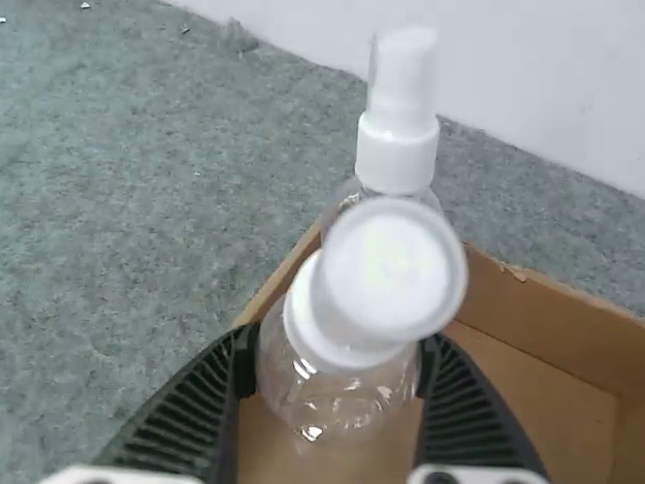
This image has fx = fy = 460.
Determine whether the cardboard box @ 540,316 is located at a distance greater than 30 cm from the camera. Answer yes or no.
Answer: no
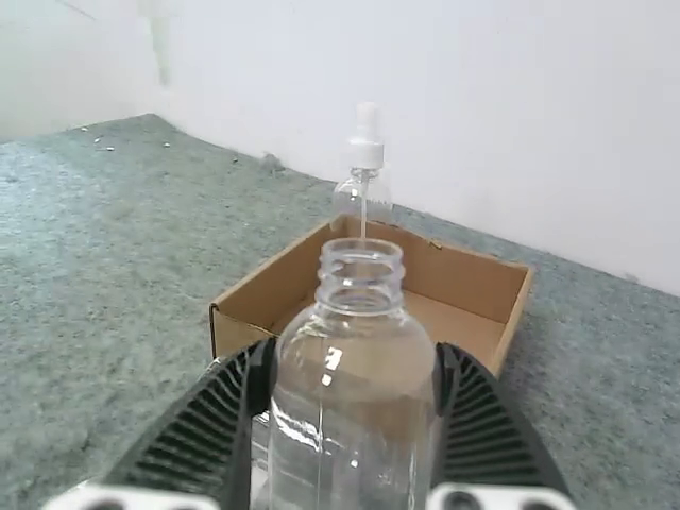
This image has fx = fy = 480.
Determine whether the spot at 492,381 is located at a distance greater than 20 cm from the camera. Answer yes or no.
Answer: no
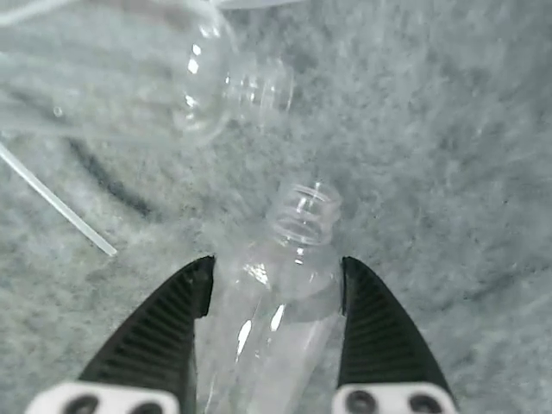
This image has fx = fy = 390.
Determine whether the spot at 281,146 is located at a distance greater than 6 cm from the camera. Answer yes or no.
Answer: yes
